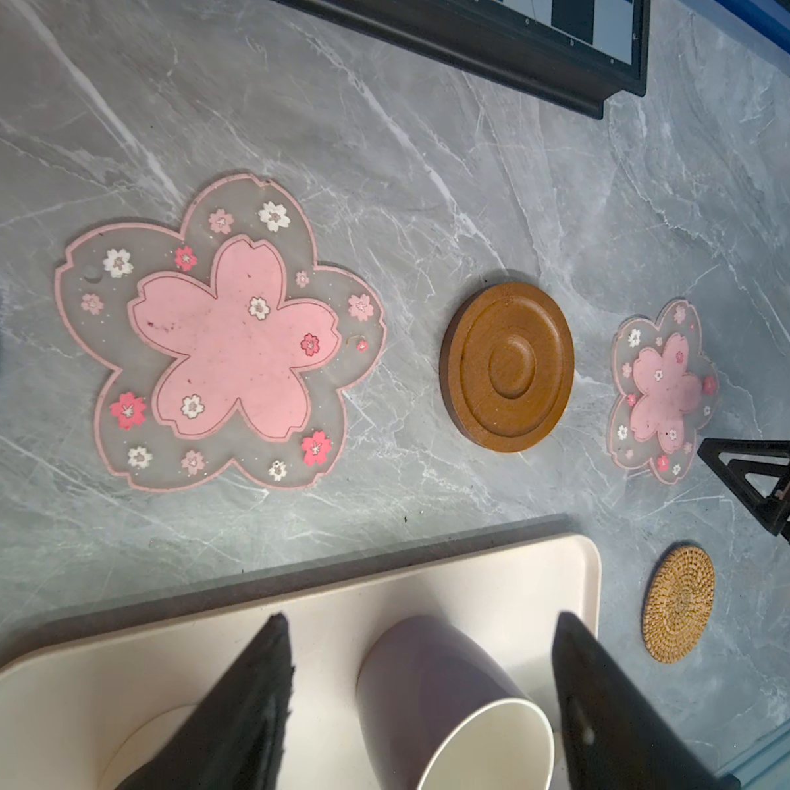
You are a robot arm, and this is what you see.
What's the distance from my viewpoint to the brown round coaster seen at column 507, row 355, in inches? 12.1 in from the camera.
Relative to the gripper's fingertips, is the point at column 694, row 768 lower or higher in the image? In the image, the point at column 694, row 768 appears lower than the gripper's fingertips.
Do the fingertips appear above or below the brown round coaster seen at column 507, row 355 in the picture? In the picture, the fingertips are below the brown round coaster seen at column 507, row 355.
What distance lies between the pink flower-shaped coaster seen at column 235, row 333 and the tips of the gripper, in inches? Roughly 7.2 in.
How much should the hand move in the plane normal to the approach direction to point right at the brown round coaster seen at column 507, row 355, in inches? It's 2.4 in right and 1.2 in down.
